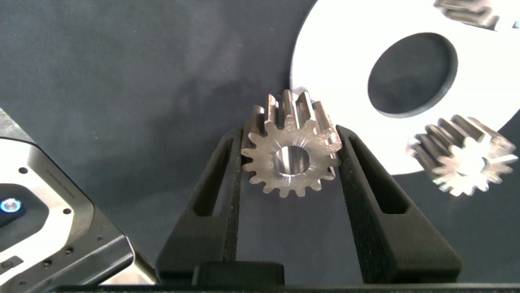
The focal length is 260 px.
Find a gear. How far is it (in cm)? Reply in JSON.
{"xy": [291, 142], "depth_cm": 10.2}
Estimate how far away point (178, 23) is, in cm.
14.9
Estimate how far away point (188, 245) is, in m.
0.069
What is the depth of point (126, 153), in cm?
19.8
